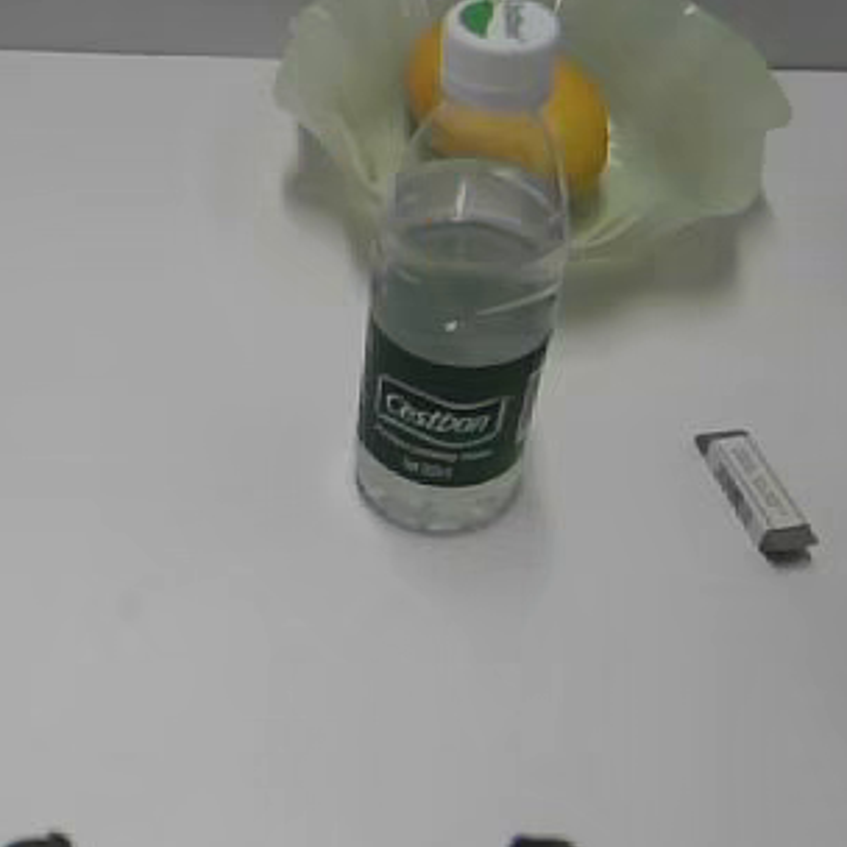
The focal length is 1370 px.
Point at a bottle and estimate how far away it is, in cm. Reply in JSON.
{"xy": [472, 241], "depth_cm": 39.2}
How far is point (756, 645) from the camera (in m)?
0.447
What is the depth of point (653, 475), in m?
0.498
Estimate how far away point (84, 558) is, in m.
0.464
